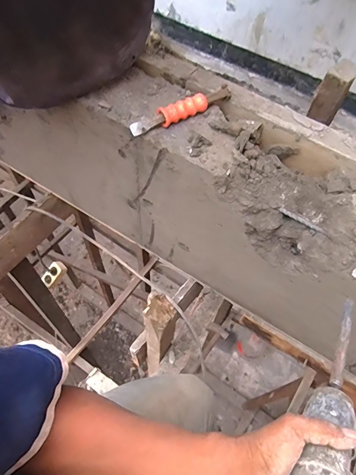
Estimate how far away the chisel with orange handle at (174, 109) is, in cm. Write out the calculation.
Opposite edges: (130, 129), (230, 91)
Actual size ≈ 19.3 cm
Size in pixels = √((230 - 130)² + (129 - 91)²) = 107 px
Focal length ≈ 340 px
Depth = focal length × actual size / size in pixels = 340 × 19.3 / 107 = 61.3 cm
